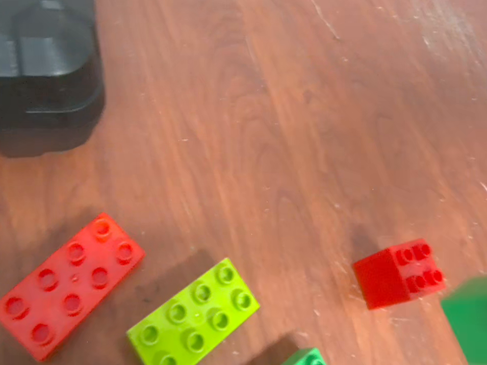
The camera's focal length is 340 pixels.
A gripper closing on the lime brick at (197,318) needs an opening of about three centimetres.
From the viewpoint of this photo, the lime brick at (197,318) is eighteen centimetres away.
